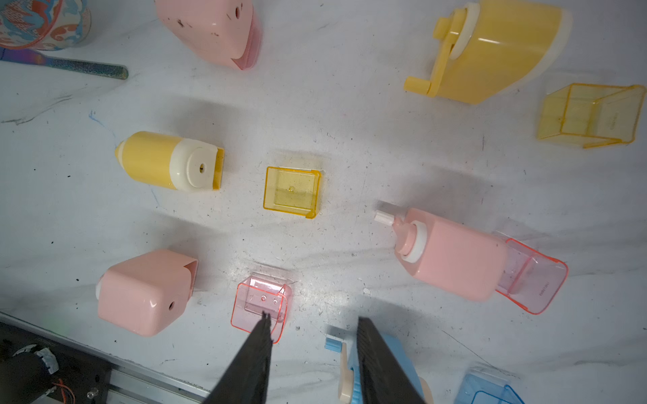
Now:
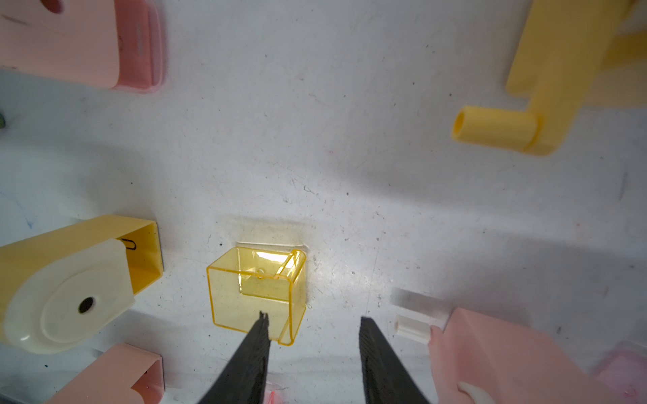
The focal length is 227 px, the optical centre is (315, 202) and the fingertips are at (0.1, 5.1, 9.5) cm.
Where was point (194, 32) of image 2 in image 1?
[277, 44]
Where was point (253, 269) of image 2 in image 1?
[287, 187]
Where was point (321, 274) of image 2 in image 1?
[331, 190]
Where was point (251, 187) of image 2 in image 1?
[295, 131]
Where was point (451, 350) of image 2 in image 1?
[407, 232]
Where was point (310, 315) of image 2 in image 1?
[320, 220]
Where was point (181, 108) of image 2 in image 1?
[259, 82]
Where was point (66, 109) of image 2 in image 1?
[180, 73]
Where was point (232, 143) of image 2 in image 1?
[287, 104]
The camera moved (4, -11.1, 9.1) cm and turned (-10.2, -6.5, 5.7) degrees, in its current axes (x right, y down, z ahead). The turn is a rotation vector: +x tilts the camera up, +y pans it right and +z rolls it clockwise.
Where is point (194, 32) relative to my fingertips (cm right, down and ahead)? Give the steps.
Same point in image 1: (277, 44)
Lens distortion: small
With the camera's turn undone = (277, 44) rotated by (10.2, 6.5, -5.7) degrees = (279, -17)
Disparity in x = 279 - 194 = 85 px
Pixels from centre = 279 - 315 = -36 px
Depth = (focal length * move right - pixels from centre * move ahead) / disparity = (227 * 4 - (-36) * 9.1) / 85 = (908 - (-327.6)) / 85 = 1235.6 / 85 = 14.5 cm
Right of the camera ~ -7.7 cm
Down from the camera ~ -10.1 cm
From the fingertips = (right, down, depth) - fingertips = (-7.7, -10.1, 14.5) - (0.1, 5.1, 9.5) = (-7.8, -15.2, 5.0) cm
Would the fingertips close on that exact spot? no
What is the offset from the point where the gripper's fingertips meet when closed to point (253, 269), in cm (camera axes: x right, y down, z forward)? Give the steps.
Same point in image 1: (287, 187)
Lens distortion: small
With the camera's turn undone = (287, 187) rotated by (10.2, 6.5, -5.7) degrees = (309, 147)
Disparity in y = 147 - 269 = -122 px
Pixels from centre = 147 - 202 = -55 px
Depth = (focal length * move down - pixels from centre * move ahead) / disparity = (227 * (-11.1) - (-55) * 9.1) / (-122) = (-2519.7 - (-500.5)) / (-122) = -2019.2 / (-122) = 16.6 cm
Right of the camera ~ -4.5 cm
Down from the camera ~ 4.6 cm
From the fingertips = (right, down, depth) - fingertips = (-4.5, 4.6, 16.6) - (0.1, 5.1, 9.5) = (-4.6, -0.5, 7.1) cm
Would the fingertips close on that exact spot? no
